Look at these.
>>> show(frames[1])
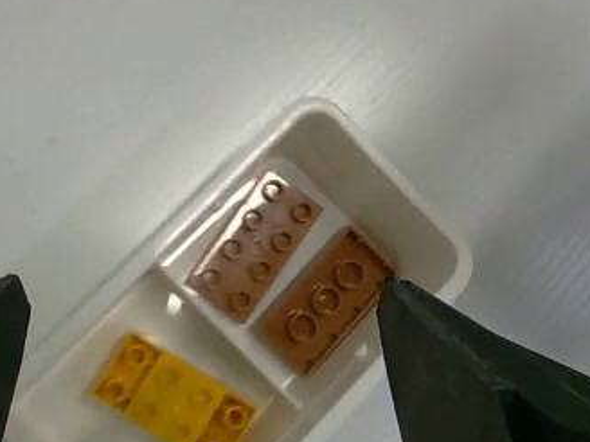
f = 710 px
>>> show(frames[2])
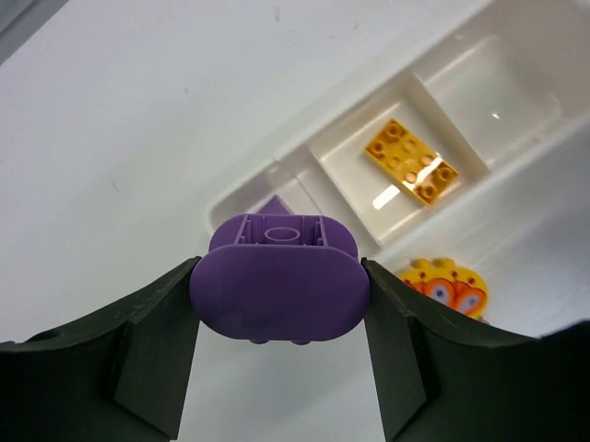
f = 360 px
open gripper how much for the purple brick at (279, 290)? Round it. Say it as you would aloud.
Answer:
Six centimetres.
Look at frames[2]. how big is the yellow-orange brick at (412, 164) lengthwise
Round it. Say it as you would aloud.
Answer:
Six centimetres.
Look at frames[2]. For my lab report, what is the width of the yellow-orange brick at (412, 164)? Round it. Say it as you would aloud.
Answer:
Three centimetres.
